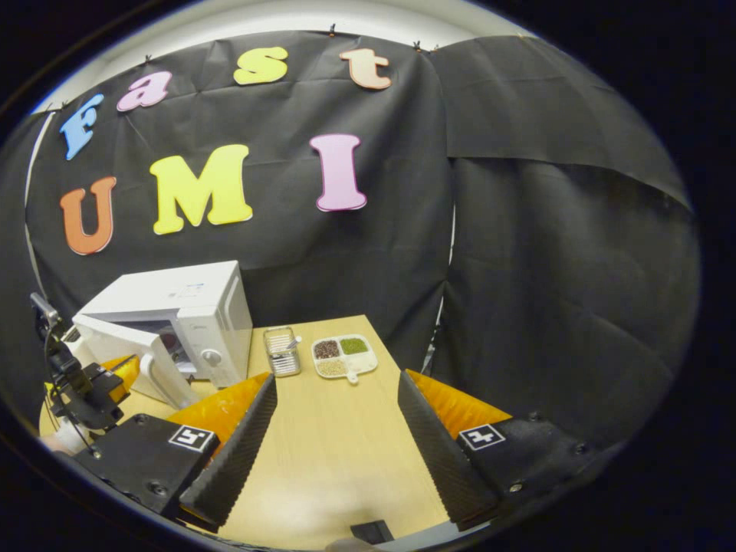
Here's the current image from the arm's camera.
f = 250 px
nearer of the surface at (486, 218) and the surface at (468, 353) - the surface at (486, 218)
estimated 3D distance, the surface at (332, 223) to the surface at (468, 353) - 85.3cm
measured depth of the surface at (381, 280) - 98.8cm
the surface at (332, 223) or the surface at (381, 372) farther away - the surface at (332, 223)
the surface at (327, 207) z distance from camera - 80.9cm
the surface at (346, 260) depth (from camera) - 90.2cm
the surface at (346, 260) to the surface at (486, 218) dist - 55.2cm
